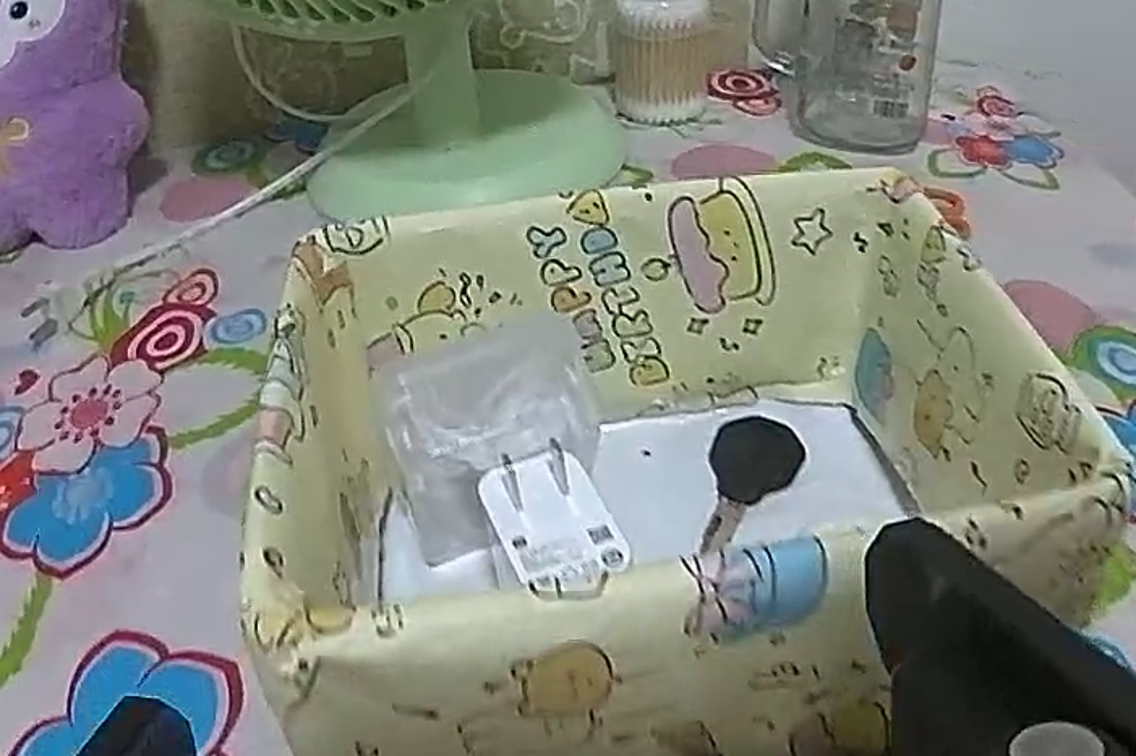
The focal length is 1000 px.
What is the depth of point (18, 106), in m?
0.448
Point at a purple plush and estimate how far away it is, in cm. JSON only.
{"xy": [29, 57], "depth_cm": 44.1}
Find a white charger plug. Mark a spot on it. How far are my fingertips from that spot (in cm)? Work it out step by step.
Where the fingertips would meet: pixel (588, 686), depth ≈ 13.1 cm
White charger plug: pixel (556, 526), depth ≈ 24.6 cm
Forward = object depth - fingertip depth = 24.6 - 13.1 = 11.5 cm
Right of the fingertips ≈ -0.8 cm
Down from the fingertips ≈ -1.0 cm
Distance = √(forward² + right² + down²) = √(11.5² + (-0.8)² + (-1.0)²) = 11.6 cm
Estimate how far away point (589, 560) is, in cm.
23.8
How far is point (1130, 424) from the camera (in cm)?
35.2
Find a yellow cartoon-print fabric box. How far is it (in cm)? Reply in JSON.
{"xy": [678, 688], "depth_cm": 20.5}
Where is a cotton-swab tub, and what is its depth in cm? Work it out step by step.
Pixel: (661, 49)
Edges: (611, 50), (710, 50)
Size in pixels = 710 - 611 = 99 px
True size ≈ 5.7 cm
Depth = focal length × true size / size in pixels = 1000 × 5.7 / 99 = 57.6 cm
